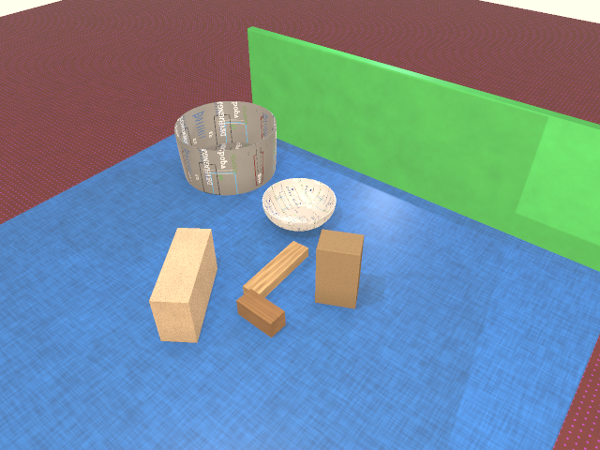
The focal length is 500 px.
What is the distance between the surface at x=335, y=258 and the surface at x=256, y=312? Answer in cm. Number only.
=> 14.7
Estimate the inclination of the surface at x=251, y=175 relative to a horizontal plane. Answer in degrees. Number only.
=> 86
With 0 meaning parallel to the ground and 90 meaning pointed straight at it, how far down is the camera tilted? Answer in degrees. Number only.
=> 40
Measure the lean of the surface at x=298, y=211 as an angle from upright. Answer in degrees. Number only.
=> 90
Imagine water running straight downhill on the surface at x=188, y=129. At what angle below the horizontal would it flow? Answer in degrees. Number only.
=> 88
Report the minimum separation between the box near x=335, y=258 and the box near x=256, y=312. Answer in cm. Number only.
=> 6.6
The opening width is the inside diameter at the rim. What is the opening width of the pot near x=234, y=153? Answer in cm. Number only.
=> 20.9
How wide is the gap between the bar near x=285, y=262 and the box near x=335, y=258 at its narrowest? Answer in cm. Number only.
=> 5.4
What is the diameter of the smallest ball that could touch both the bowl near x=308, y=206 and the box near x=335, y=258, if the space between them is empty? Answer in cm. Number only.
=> 10.4
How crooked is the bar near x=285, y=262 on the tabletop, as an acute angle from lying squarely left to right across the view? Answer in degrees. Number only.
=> 54
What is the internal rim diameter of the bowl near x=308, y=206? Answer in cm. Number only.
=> 13.8
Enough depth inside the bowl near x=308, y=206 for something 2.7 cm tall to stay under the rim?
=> Yep
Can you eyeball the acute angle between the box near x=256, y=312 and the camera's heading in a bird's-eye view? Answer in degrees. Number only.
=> 49
